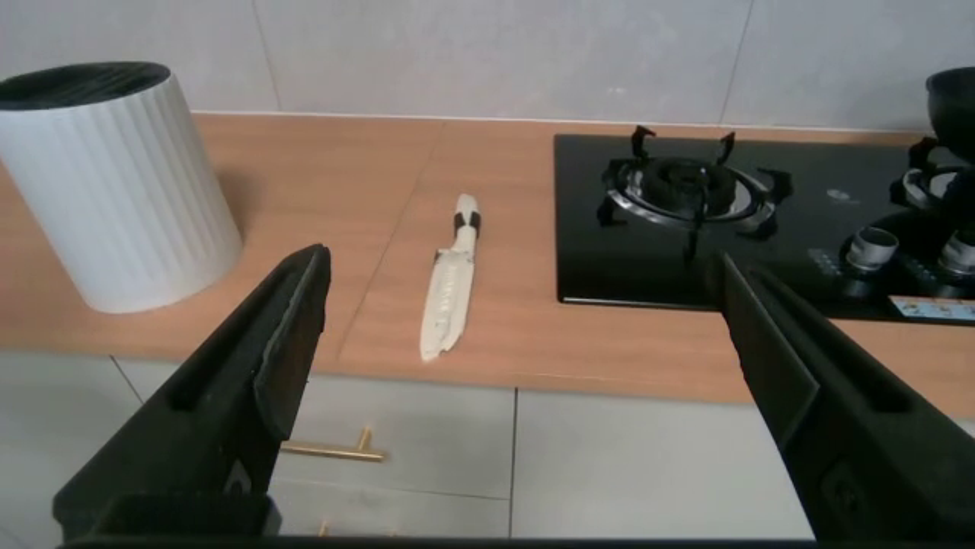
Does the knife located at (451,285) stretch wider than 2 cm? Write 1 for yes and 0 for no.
1
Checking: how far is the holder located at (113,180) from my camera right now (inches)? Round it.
16 in.
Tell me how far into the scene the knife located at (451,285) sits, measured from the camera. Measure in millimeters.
448 mm.
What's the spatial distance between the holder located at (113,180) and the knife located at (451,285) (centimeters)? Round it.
30 cm.
